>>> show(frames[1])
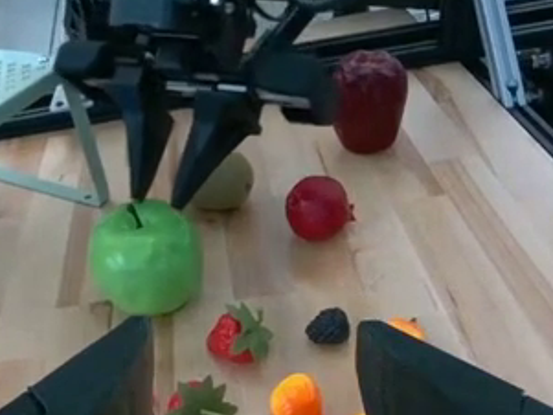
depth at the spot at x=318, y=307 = 40cm.
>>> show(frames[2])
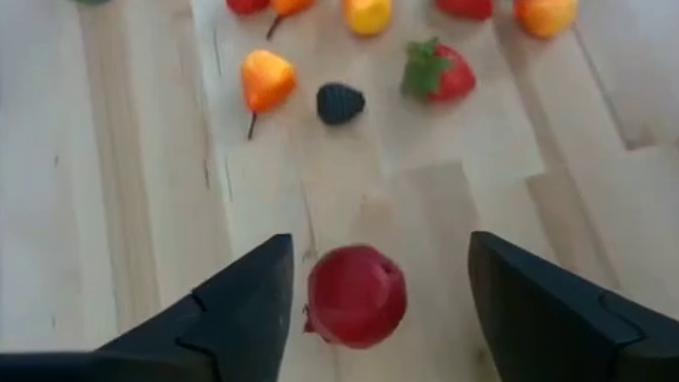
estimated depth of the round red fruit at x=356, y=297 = 20cm.
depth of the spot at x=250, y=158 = 27cm.
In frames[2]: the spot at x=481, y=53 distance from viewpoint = 27cm.
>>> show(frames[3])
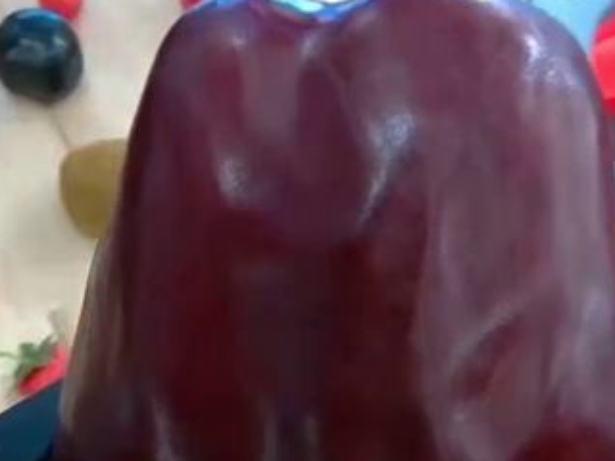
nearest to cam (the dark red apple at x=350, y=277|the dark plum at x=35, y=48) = The dark red apple.
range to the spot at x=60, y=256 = 38cm.
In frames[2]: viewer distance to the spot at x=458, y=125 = 26cm.
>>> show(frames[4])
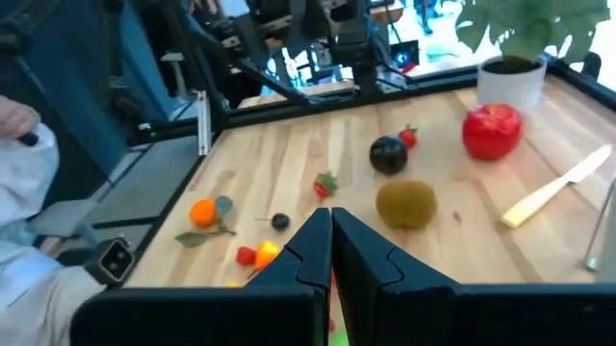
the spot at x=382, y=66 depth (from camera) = 70cm.
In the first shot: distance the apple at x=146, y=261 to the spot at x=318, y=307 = 12cm.
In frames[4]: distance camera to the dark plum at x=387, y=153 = 47cm.
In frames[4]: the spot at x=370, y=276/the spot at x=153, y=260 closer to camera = The spot at x=370, y=276.
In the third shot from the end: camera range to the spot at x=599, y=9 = 27cm.
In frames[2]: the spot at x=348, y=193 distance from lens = 26cm.
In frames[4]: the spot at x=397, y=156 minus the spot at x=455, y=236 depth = 10cm.
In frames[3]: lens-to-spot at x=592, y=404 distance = 6cm.
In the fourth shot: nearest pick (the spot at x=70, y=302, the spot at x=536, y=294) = The spot at x=536, y=294.
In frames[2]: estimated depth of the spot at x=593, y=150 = 25cm.
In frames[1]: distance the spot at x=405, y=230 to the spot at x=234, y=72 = 18cm.
